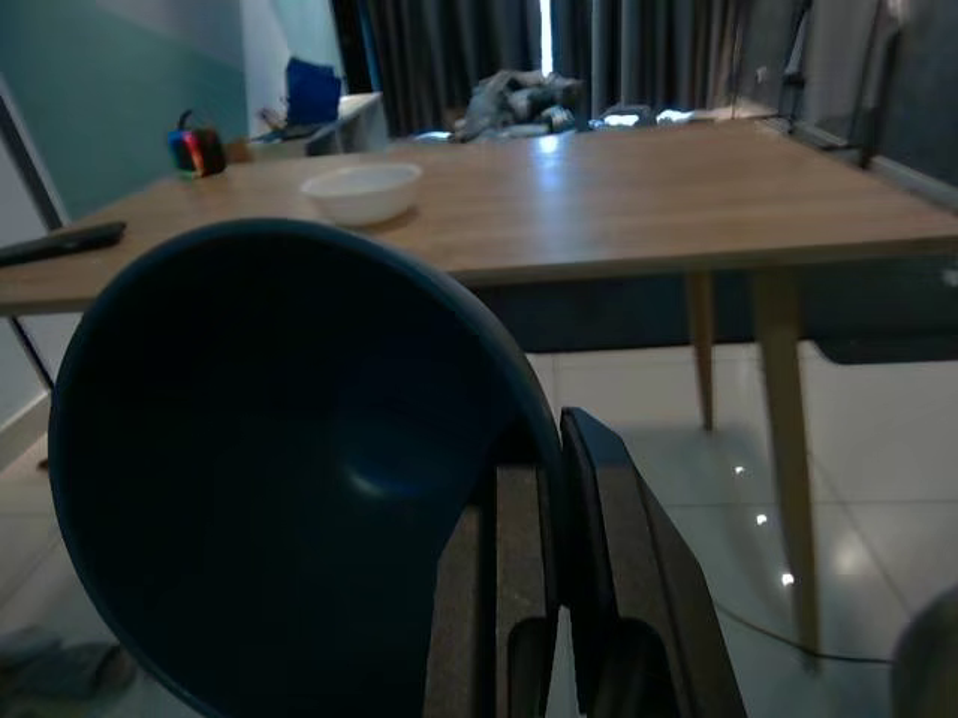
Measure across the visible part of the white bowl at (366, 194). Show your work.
Actual size ≈ 12.6 cm
Opposite edges: (317, 202), (417, 186)
Apparent size = √((417 - 317)² + (202 - 186)²) = 101 px
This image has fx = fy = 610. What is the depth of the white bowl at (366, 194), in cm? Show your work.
Depth = focal length × actual size / apparent size = 610 × 12.6 / 101 = 76.1 cm
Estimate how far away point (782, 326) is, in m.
0.718
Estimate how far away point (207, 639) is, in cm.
12.3
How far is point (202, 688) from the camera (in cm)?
11.6
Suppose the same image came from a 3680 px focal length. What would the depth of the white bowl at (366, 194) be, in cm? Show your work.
Depth = focal length × actual size / apparent size = 3680 × 12.6 / 101 = 459.1 cm
